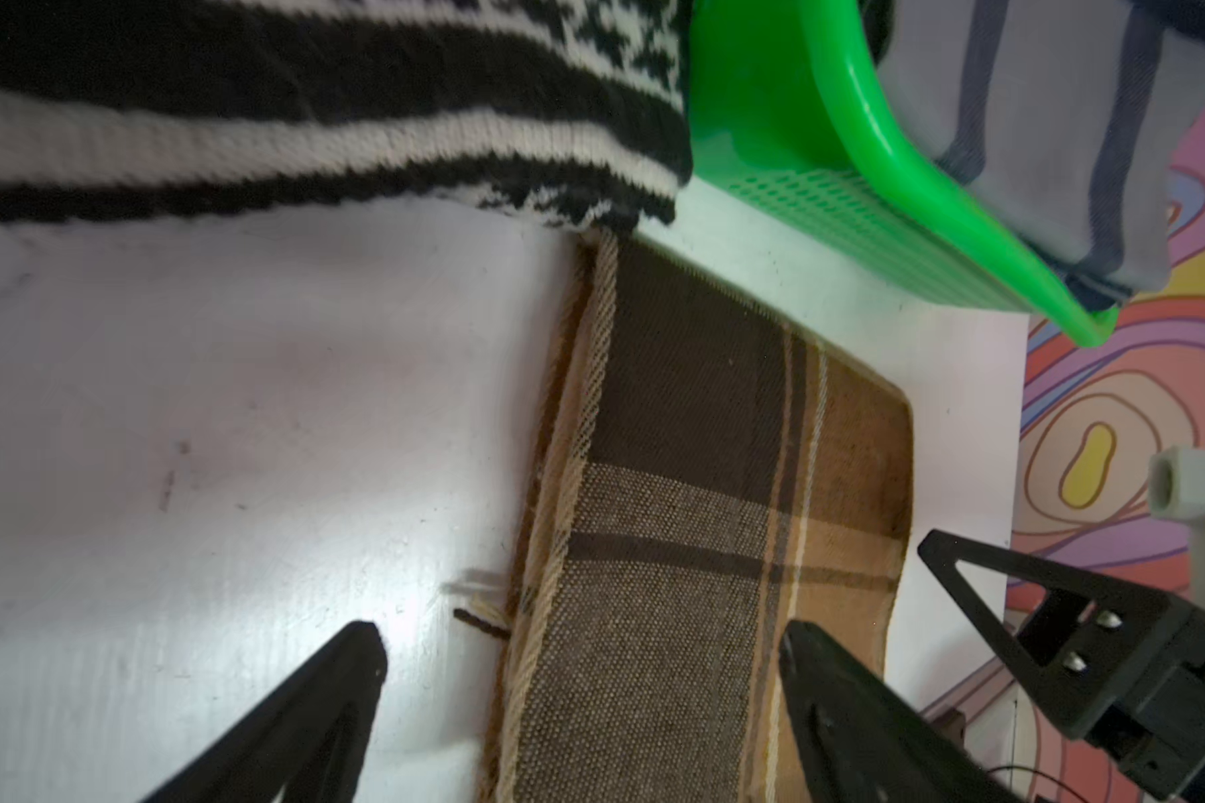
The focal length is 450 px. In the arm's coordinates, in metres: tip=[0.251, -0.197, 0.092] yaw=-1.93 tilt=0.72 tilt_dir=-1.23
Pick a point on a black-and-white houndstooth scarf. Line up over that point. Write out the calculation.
Black-and-white houndstooth scarf: at (114, 108)
Going straight down, the gripper lands at: (454, 539)
Offset right in the picture ≈ -0.074 m
Offset up in the picture ≈ 0.096 m
Picture right, in the arm's axes = (cos(yaw), sin(yaw)) = (cos(-1.93), sin(-1.93)) = (-0.352, -0.936)
Picture up, in the arm's axes = (-sin(yaw), cos(yaw)) = (0.936, -0.352)
Move = offset right * picture right + offset up * picture up = -0.074 * (-0.352, -0.936) + 0.096 * (0.936, -0.352) = (0.116, 0.035) m
Target = tip + move = (0.251, -0.197) + (0.116, 0.035) = (0.367, -0.162) m
Distance to move = sqrt(0.116^2 + 0.035^2) = 0.121 m
Lined up already (within 0.02 m)? 0.121 >= 0.02, so no
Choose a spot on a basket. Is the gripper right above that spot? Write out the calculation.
Basket: at (802, 145)
Going straight down, the gripper lands at: (454, 539)
Offset right in the picture ≈ 0.101 m
Offset up in the picture ≈ 0.129 m
Picture right, in the arm's axes = (cos(yaw), sin(yaw)) = (cos(-1.93), sin(-1.93)) = (-0.352, -0.936)
Picture up, in the arm's axes = (-sin(yaw), cos(yaw)) = (0.936, -0.352)
Move = offset right * picture right + offset up * picture up = 0.101 * (-0.352, -0.936) + 0.129 * (0.936, -0.352) = (0.085, -0.140) m
Target = tip + move = (0.251, -0.197) + (0.085, -0.140) = (0.336, -0.337) m
Distance to move = sqrt(0.085^2 + (-0.140)^2) = 0.164 m
Lined up (within 0.02 m)? 0.164 >= 0.02, so no
